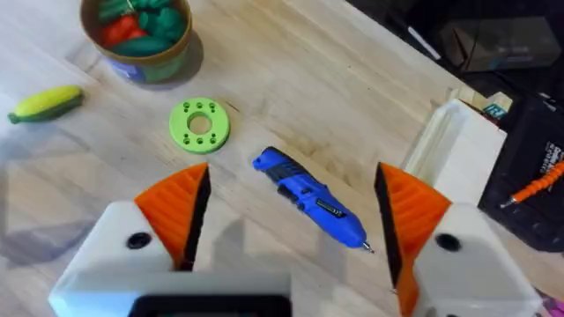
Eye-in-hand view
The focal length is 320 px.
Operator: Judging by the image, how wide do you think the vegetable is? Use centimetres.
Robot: 4.1 cm
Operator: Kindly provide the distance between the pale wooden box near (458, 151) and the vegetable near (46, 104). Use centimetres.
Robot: 62.4 cm
